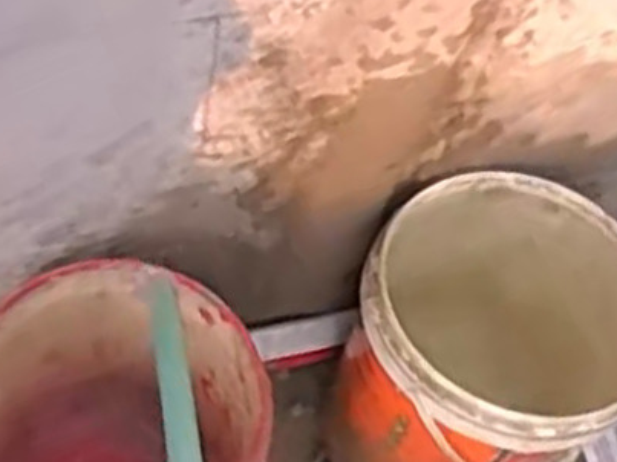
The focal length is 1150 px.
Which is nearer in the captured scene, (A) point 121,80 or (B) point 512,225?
(A) point 121,80

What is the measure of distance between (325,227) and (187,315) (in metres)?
0.216

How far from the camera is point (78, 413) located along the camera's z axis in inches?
56.44

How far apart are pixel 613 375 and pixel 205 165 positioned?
0.533m

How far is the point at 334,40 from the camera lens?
1063 mm

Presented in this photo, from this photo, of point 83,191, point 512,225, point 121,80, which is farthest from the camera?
point 512,225

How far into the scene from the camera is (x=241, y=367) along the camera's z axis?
1.257m

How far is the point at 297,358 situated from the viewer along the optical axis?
5.287 feet

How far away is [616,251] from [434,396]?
0.295 meters

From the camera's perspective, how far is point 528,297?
1413 millimetres

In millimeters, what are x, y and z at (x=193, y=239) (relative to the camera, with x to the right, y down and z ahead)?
(-136, 10, 1355)

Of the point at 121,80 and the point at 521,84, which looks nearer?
the point at 121,80

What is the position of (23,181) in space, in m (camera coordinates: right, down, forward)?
(-0.285, -0.050, 1.134)

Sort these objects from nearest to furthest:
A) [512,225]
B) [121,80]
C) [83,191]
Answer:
1. [121,80]
2. [83,191]
3. [512,225]

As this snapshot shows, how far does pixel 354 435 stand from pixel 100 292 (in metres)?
0.389

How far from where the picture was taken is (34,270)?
1285 millimetres

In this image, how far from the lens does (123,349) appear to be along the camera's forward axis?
138.9cm

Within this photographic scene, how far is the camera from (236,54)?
1.050 m

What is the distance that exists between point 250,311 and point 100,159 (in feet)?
1.531

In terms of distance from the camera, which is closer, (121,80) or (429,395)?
(121,80)

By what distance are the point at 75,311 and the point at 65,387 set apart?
0.542 ft

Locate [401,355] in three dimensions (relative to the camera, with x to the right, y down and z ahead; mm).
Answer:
(97, 132, 1240)

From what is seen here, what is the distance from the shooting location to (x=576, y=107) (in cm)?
131.3
